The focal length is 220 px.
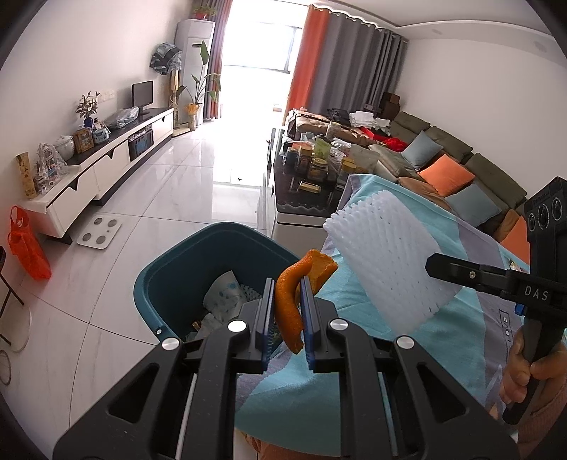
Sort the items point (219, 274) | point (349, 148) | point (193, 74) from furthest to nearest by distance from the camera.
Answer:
point (193, 74) → point (349, 148) → point (219, 274)

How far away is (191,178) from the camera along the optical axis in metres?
1.673

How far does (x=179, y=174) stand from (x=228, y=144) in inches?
35.15

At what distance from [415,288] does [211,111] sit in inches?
143.51

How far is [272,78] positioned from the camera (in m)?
2.909

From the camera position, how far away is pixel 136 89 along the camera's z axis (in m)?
1.514

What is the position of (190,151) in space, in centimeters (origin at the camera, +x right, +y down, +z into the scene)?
(-102.5, -81.1, 207.8)

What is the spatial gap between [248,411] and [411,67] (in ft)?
12.757

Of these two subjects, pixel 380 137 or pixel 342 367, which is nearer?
pixel 342 367

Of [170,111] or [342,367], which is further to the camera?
[170,111]

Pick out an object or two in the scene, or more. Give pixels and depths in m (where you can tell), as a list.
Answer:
- teal bin (184, 272): 0.302 m
- net (386, 258)
- orange peel (289, 301): 0.103 m
- teal cloth (425, 347)

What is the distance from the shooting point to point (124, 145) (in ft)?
4.377

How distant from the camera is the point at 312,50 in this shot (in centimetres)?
243.5

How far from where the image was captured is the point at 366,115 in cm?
251.8

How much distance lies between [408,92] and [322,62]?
1.382m

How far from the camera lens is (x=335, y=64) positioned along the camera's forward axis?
8.562 ft

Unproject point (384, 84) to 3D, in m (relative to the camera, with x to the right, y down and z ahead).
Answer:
(1.613, -2.322, 2.724)

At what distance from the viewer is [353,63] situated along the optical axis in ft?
8.423
